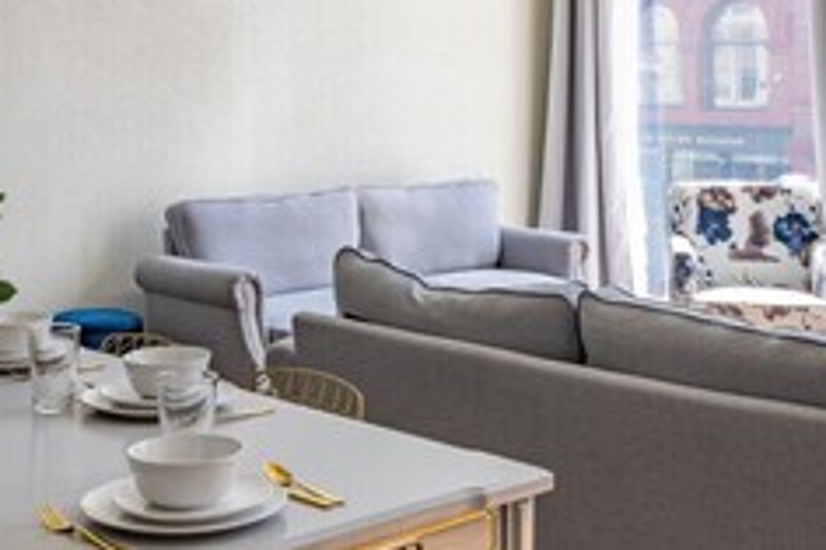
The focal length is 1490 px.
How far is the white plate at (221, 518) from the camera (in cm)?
194.6
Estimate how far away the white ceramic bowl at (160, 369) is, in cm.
260.6
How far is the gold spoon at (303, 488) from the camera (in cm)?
212.2
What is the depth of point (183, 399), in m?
2.184
